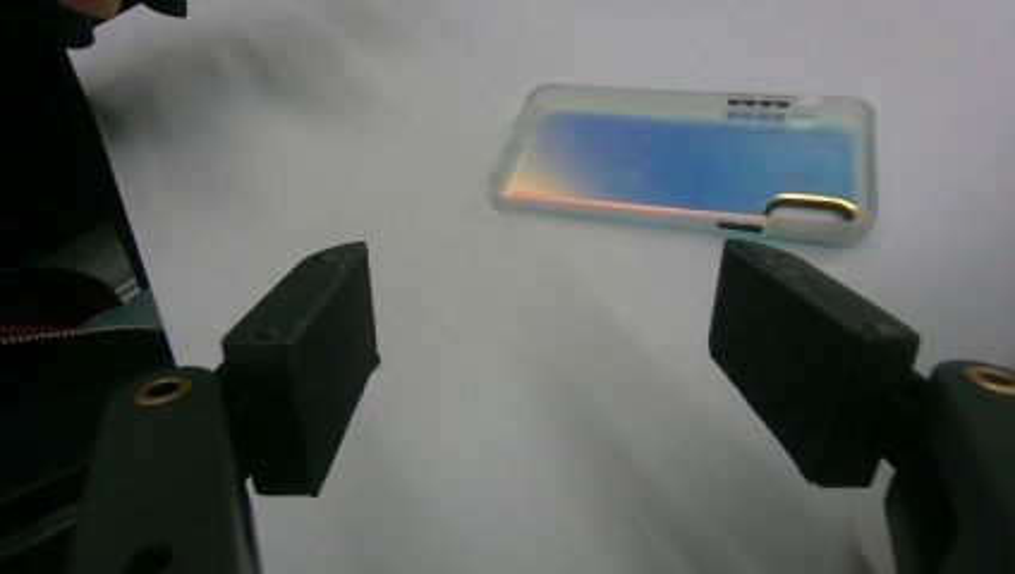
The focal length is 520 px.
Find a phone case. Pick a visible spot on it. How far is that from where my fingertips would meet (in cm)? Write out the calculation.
Where the fingertips would meet: at (547, 317), depth ≈ 11.2 cm
Phone case: at (688, 163), depth ≈ 21.9 cm
Forward = object depth - fingertip depth = 21.9 - 11.2 = 10.7 cm
Right of the fingertips ≈ 6.8 cm
Down from the fingertips ≈ -5.8 cm
Straight-line distance = √(forward² + right² + down²) = √(10.7² + 6.8² + (-5.8)²) = 13.9 cm
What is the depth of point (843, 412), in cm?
7.4
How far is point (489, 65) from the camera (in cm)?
29.4
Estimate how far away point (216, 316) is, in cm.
22.8
